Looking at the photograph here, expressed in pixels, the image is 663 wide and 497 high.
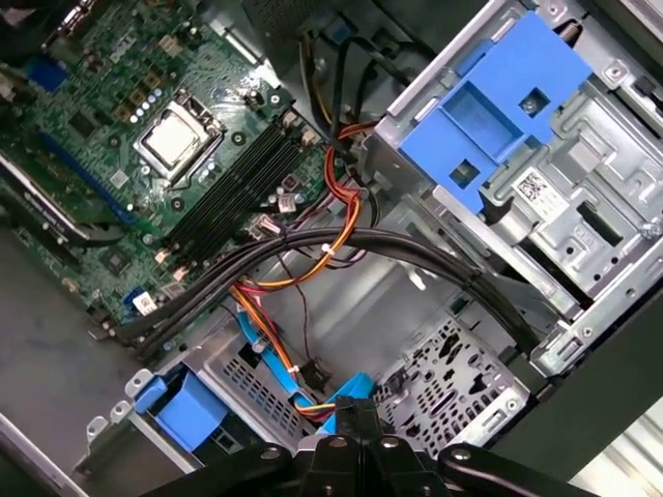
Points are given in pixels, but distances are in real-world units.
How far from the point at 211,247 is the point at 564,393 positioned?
0.865 feet

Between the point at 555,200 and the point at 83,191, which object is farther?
the point at 83,191

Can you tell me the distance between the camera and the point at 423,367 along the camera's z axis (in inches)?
12.35

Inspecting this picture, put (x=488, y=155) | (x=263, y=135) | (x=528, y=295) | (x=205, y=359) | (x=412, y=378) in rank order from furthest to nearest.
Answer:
(x=263, y=135), (x=412, y=378), (x=205, y=359), (x=528, y=295), (x=488, y=155)

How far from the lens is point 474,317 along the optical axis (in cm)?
31.0

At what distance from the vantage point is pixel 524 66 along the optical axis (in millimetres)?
175

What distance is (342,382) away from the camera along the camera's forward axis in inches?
14.31

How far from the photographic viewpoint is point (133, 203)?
343mm

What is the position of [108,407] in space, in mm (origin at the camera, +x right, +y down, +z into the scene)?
(-159, 109, 288)

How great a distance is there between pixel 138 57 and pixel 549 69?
0.31 m

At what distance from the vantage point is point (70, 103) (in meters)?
0.34

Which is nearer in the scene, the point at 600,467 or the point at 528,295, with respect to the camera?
the point at 528,295

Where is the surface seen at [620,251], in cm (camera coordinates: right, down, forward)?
(13.3, -0.1, 18.8)

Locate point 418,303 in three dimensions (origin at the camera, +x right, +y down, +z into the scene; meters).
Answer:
(0.074, 0.043, 0.354)

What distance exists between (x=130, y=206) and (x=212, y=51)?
14.4cm

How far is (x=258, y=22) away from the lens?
0.25m

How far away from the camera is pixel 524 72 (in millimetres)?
175

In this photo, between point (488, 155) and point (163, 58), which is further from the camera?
point (163, 58)

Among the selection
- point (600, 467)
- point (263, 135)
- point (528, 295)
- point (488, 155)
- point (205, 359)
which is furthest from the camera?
point (600, 467)

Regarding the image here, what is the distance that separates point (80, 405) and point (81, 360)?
0.04 m

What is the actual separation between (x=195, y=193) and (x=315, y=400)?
0.631 ft

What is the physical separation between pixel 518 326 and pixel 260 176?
8.66 inches

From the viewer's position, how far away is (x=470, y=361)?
25.5 cm
